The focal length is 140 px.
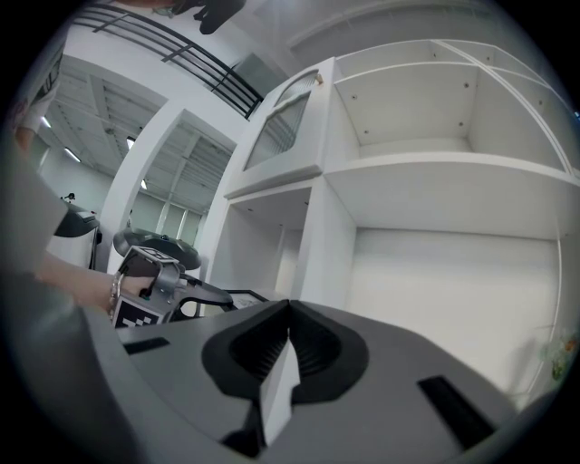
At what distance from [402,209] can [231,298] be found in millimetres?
343

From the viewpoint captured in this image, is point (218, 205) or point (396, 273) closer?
point (396, 273)

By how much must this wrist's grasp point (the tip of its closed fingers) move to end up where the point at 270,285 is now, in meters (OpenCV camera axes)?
(-0.070, 0.146, 0.370)

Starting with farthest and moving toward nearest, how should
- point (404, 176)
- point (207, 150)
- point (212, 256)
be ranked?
point (207, 150) → point (212, 256) → point (404, 176)

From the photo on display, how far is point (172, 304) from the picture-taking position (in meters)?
0.125

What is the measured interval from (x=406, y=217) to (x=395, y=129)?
0.313 metres

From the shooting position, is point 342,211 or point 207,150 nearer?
point 342,211

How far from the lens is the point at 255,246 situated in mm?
417

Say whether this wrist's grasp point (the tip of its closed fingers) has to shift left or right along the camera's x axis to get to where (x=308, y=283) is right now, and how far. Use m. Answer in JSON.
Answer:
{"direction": "right", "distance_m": 0.028}

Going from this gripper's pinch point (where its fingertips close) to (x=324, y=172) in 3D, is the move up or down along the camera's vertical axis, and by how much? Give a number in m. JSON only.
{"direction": "up", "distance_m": 0.135}

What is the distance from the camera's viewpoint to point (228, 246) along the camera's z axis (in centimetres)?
34.8

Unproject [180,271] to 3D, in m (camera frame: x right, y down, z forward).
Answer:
(-0.183, 0.066, 0.185)

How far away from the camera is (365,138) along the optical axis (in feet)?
1.233

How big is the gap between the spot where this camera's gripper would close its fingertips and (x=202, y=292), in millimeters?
163

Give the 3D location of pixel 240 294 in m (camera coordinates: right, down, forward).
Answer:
(-0.097, 0.119, 0.238)

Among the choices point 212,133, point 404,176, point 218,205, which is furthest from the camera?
point 212,133

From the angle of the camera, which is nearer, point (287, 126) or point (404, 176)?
point (404, 176)

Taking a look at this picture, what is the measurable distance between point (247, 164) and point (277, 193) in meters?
0.169

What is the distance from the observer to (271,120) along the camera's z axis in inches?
13.79

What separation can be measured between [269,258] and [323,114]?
0.429 m

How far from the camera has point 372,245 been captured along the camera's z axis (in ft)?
1.053

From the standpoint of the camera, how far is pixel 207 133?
4.506 ft

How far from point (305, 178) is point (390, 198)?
0.137m

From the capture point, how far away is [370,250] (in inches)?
12.59

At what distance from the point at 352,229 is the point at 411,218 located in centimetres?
13.2

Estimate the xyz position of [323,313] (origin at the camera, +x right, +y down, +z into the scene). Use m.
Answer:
(0.021, 0.055, 0.083)

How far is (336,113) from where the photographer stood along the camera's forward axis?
23.1cm
